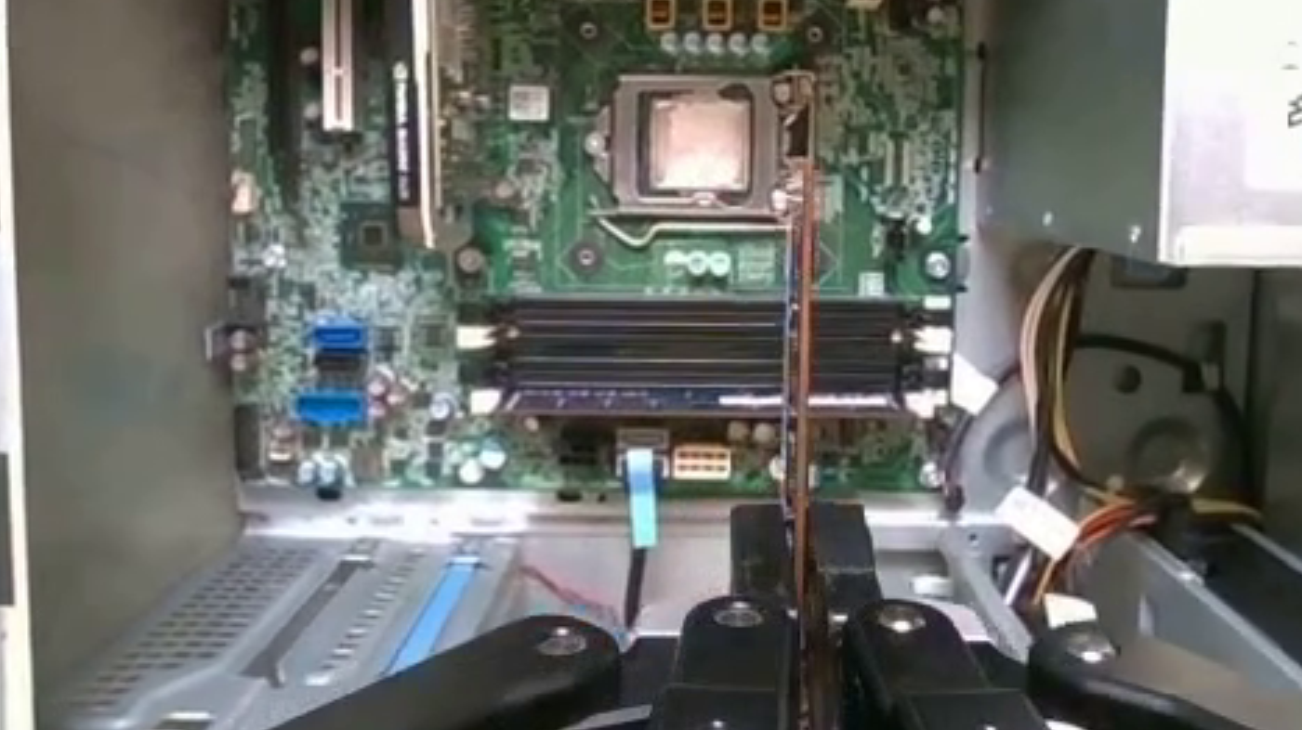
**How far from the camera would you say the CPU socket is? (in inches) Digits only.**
14.3

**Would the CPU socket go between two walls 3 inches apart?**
Yep

